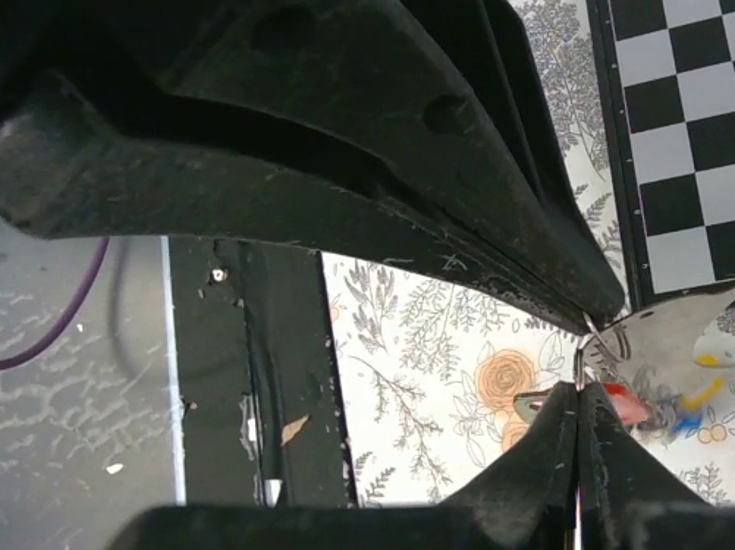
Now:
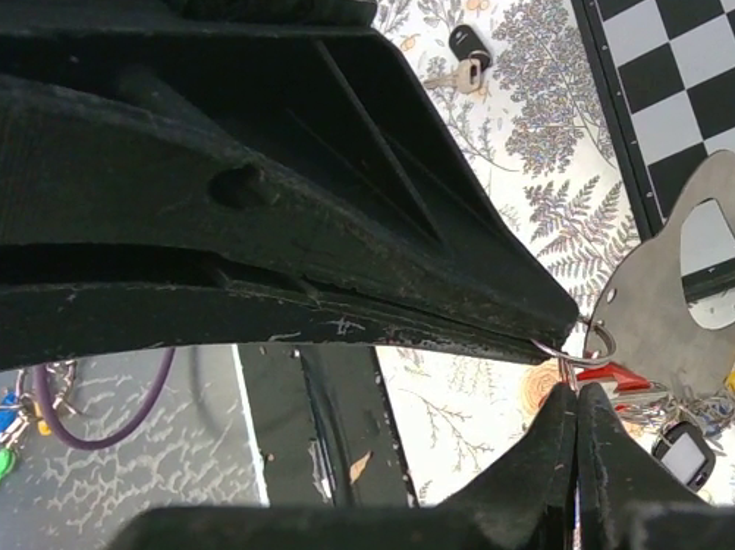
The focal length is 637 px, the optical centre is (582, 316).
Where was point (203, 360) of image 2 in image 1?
[126, 292]
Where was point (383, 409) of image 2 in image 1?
[329, 374]
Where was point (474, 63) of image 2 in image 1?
hidden
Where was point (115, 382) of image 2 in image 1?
[9, 299]
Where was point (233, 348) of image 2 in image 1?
[166, 285]
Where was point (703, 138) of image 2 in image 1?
[695, 170]
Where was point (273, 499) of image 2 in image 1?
[189, 450]
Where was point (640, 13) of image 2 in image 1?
[652, 42]
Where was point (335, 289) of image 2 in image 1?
moved
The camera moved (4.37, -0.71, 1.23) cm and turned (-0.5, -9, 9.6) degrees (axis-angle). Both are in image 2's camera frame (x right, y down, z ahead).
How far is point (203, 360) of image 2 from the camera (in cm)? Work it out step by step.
Same point in image 1: (126, 292)
Lens distortion: small
With the camera's turn undone = (126, 292) rotated by (0.5, 9, -9.6) degrees = (264, 350)
Disparity in x = 264 - 203 = 61 px
Pixels from centre = 264 - 582 = -318 px
Depth = (focal length * move right - pixels from centre * move ahead) / disparity = (637 * 4.37 - (-318) * 1.23) / 61 = (2783.69 - (-391.14)) / 61 = 3174.83 / 61 = 52.0 cm
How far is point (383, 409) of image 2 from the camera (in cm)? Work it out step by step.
Same point in image 1: (329, 374)
Lens distortion: small
With the camera's turn undone = (329, 374) rotated by (0.5, 9, -9.6) degrees = (451, 397)
Disparity in x = 451 - 383 = 68 px
Pixels from centre = 451 - 582 = -131 px
Depth = (focal length * move right - pixels from centre * move ahead) / disparity = (637 * 4.37 - (-131) * 1.23) / 68 = (2783.69 - (-161.13)) / 68 = 2944.82 / 68 = 43.3 cm
